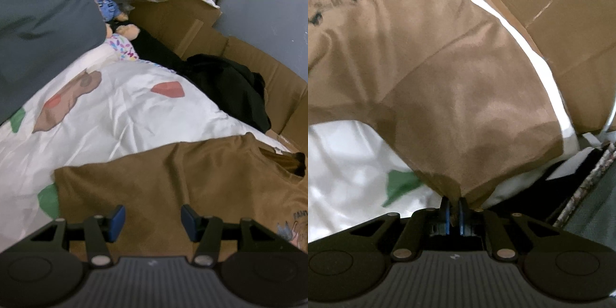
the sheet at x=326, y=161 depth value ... 0.140 m
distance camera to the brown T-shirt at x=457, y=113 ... 0.179 m
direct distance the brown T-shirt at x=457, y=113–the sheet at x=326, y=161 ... 0.146 m
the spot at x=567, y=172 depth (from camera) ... 0.186 m
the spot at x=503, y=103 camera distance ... 0.196 m
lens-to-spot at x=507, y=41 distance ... 0.197 m
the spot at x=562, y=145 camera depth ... 0.221 m
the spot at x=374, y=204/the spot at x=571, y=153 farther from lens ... the spot at x=571, y=153
